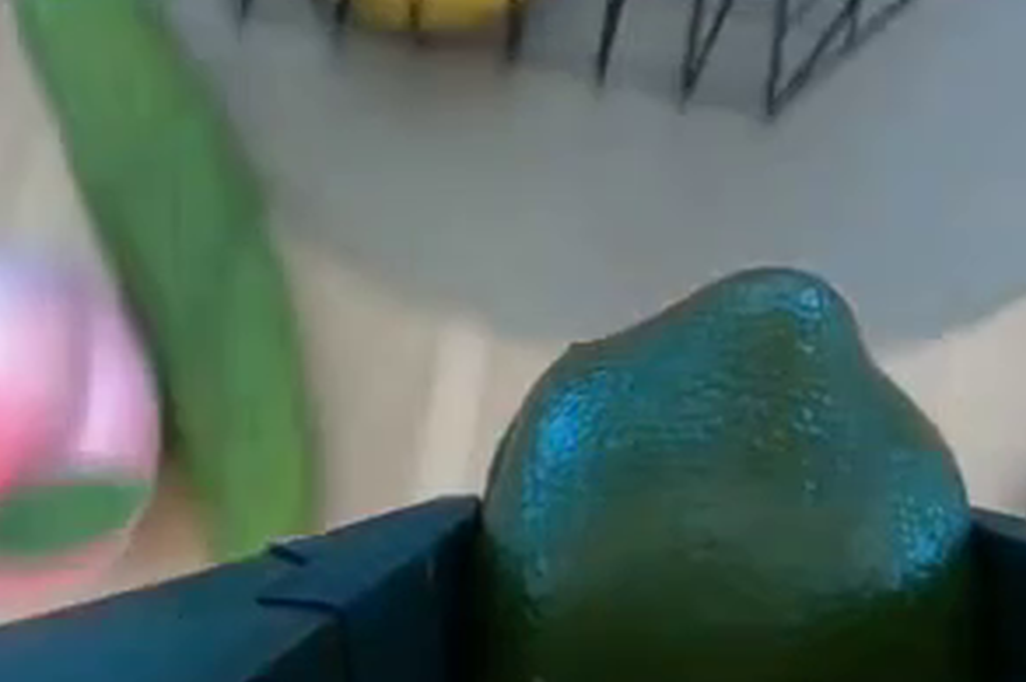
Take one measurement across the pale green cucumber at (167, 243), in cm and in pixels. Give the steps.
Physical span ≈ 3.8 cm
Opposite edges: (114, 263), (262, 209)
Span in the image = sqrt((262 - 114)^2 + (263 - 209)^2) = 158 px
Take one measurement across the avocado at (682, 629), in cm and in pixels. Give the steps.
Physical span ≈ 4.1 cm
Opposite edges: (469, 616), (972, 647)
Span in the image = sqrt((972 - 469)^2 + (647 - 616)^2) = 504 px
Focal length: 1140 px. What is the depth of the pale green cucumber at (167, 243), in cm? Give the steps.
Depth = focal length * physical span / span in the image = 1140 * 3.8 / 158 = 27.4 cm
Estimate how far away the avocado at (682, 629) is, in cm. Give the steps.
Depth = focal length * physical span / span in the image = 1140 * 4.1 / 504 = 9.3 cm
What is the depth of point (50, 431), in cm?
23.1
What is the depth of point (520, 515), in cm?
9.4
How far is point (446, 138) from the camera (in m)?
0.32
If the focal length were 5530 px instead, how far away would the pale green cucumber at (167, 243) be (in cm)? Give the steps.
Depth = focal length * physical span / span in the image = 5530 * 3.8 / 158 = 133.0 cm
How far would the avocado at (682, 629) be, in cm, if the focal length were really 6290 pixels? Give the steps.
Depth = focal length * physical span / span in the image = 6290 * 4.1 / 504 = 51.2 cm
